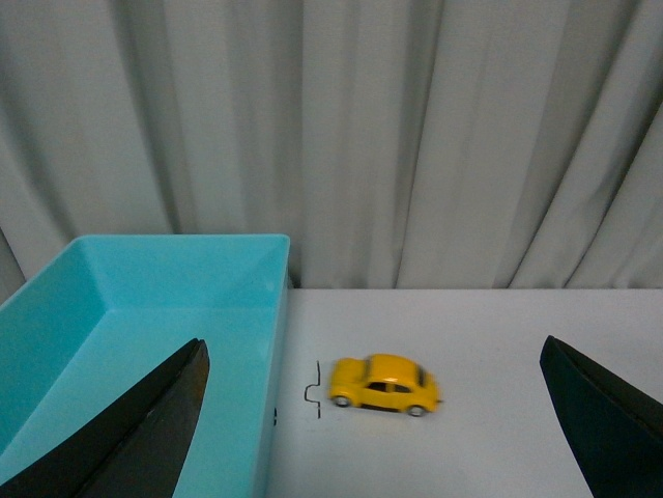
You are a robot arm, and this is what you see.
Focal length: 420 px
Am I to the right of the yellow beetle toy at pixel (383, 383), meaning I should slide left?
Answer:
nope
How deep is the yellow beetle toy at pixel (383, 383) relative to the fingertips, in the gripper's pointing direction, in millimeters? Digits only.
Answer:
197
